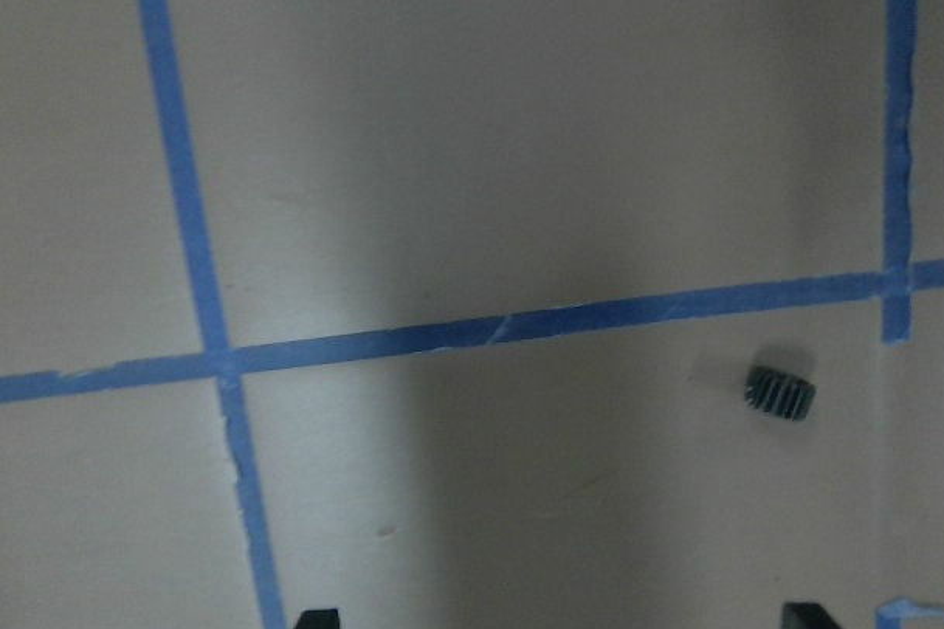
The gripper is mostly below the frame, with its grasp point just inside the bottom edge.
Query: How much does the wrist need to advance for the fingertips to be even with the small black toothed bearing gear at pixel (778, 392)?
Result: Looks like 9.9 cm.
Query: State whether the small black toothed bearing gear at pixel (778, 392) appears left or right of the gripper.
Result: Looks like right.
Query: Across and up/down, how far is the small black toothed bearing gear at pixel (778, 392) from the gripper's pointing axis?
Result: It's 8.5 cm right and 3.6 cm up.
